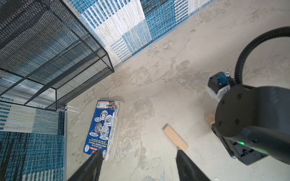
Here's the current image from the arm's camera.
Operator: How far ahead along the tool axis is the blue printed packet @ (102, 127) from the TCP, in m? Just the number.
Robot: 0.228
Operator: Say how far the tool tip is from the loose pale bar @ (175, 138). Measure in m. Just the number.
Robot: 0.253
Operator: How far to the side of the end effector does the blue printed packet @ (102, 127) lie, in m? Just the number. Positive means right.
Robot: -0.140
